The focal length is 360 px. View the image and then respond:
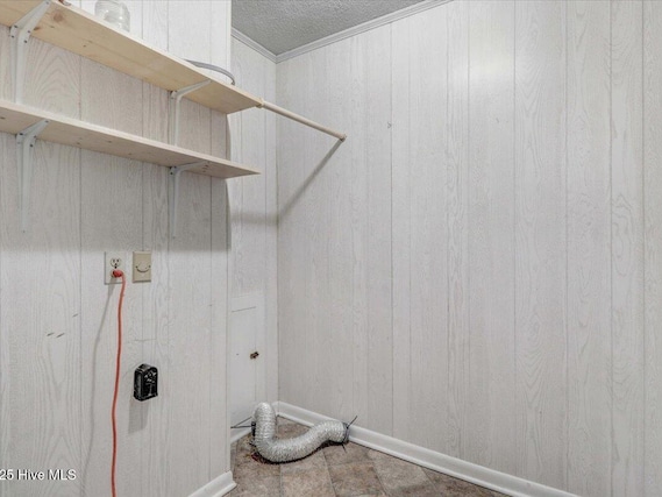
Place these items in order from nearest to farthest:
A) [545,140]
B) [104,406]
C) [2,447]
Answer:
[2,447] → [104,406] → [545,140]

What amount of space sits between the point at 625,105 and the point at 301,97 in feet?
5.51

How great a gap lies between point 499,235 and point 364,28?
1392mm

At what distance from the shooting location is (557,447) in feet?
4.92

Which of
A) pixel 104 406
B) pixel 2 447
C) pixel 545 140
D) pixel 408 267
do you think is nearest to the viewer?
pixel 2 447

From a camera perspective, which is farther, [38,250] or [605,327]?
[605,327]

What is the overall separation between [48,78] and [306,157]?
53.0 inches

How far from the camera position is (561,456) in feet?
4.90

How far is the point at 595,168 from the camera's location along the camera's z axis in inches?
56.3

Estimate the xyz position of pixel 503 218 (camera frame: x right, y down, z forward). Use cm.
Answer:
(80, -14, 162)

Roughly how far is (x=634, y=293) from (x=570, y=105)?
0.81 metres

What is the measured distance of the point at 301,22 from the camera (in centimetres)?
202

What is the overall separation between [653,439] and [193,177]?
211 cm

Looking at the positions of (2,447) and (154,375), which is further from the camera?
(154,375)

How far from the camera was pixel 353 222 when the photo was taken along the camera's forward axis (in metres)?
2.08

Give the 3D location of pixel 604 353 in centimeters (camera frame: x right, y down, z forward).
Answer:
(112, 43, 142)

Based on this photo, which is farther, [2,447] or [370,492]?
[370,492]

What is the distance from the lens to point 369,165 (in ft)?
6.60

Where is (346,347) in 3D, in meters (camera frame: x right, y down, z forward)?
(0.09, 0.59, 2.12)

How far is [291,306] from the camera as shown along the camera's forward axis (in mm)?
2336

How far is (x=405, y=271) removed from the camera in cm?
190

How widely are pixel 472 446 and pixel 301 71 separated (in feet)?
7.67

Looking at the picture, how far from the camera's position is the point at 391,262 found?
76.5 inches
